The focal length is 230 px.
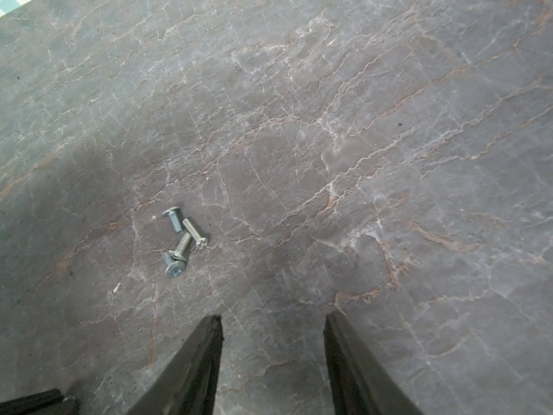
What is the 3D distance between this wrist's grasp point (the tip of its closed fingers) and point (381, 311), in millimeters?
56

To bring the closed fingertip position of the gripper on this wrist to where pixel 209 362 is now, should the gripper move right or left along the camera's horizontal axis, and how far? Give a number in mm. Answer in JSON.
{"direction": "left", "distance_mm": 24}

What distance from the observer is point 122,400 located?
0.13 metres

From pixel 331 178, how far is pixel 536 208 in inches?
3.80

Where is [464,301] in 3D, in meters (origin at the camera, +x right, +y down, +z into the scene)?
(0.086, 0.040, 0.110)

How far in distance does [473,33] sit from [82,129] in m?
0.31

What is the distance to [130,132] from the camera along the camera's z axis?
0.19 m

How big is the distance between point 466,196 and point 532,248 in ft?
0.11

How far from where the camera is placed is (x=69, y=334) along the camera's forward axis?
150 mm

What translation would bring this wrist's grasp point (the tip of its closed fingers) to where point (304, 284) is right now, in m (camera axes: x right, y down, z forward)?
(0.016, -0.009, 0.031)

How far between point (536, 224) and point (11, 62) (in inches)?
20.35

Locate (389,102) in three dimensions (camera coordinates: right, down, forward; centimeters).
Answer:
(7.1, -6.2, 14.6)

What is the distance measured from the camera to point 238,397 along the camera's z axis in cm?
11.9

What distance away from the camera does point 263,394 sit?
11.6cm

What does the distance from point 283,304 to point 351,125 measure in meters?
0.11

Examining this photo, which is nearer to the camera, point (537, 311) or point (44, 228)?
point (537, 311)

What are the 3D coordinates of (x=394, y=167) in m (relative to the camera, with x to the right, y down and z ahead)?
(0.068, -0.021, 0.134)

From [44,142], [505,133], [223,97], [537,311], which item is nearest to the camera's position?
[537,311]

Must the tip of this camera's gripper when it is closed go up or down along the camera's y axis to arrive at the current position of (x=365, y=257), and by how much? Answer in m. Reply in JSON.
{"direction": "up", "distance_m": 0.023}

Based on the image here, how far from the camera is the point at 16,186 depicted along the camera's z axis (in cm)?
20.5

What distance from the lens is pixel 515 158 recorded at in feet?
0.40

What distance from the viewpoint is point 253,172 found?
0.15 meters

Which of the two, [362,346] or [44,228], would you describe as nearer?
[362,346]

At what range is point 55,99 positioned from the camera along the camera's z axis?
232 millimetres

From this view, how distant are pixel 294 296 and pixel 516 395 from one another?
3.75 inches

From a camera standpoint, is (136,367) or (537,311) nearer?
(537,311)

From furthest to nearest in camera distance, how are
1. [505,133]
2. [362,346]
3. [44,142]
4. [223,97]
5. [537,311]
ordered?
1. [44,142]
2. [223,97]
3. [505,133]
4. [537,311]
5. [362,346]
